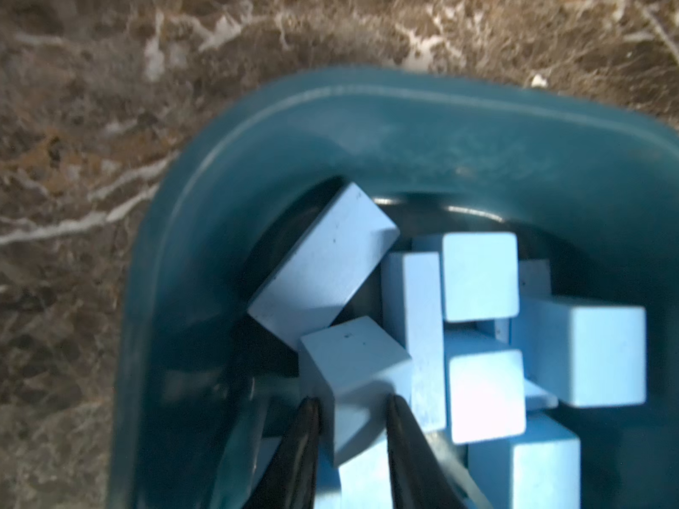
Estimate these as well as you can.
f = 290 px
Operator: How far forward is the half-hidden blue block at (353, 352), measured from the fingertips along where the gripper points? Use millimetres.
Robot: 10 millimetres
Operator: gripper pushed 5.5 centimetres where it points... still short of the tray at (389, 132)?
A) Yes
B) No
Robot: B
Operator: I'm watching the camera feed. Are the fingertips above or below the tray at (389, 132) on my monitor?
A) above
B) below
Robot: B
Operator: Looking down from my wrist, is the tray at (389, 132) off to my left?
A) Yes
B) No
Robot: B
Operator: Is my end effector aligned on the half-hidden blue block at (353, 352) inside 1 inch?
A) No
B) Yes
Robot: B
